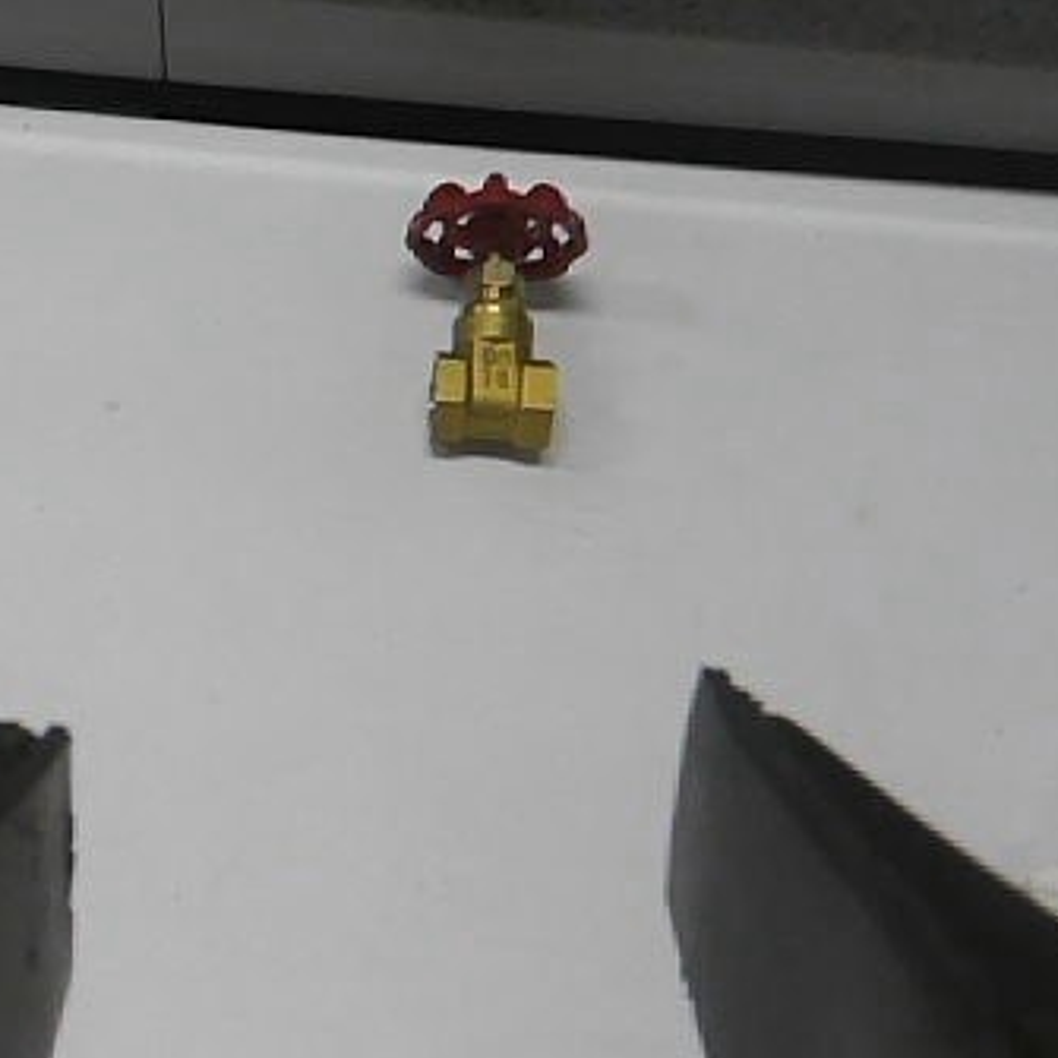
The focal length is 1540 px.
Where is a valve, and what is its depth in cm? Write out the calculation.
Position in the image: (494, 235)
Opposite edges: (480, 447), (502, 179)
Apparent size = sqrt((502 - 480)^2 + (447 - 179)^2) = 269 px
True size: about 7.5 cm
Distance from the camera = focal length * true size / apparent size = 1540 * 7.5 / 269 = 42.9 cm
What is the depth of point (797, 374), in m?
0.465
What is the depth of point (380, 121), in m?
0.511
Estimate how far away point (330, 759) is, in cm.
38.2
